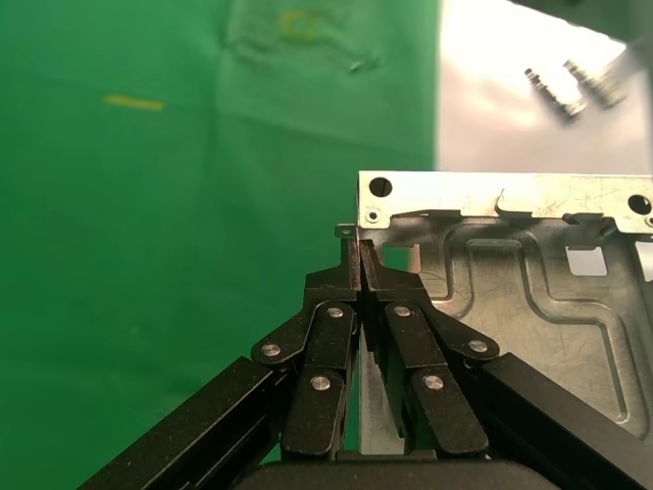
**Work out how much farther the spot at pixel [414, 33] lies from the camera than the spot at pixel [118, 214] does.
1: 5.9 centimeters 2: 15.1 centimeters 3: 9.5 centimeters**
2: 15.1 centimeters

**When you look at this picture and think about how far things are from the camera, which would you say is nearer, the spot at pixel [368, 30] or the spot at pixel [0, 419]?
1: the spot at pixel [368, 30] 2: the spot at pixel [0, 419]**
2: the spot at pixel [0, 419]

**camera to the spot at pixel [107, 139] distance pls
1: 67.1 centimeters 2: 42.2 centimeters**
2: 42.2 centimeters

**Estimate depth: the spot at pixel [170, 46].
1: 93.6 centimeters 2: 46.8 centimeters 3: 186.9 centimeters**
2: 46.8 centimeters

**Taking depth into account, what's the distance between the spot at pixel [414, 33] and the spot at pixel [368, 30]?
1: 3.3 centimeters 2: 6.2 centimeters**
2: 6.2 centimeters

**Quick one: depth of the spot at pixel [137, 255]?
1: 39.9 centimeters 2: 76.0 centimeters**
1: 39.9 centimeters

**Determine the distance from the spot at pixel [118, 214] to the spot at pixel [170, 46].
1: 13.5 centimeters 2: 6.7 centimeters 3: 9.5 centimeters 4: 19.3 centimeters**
4: 19.3 centimeters

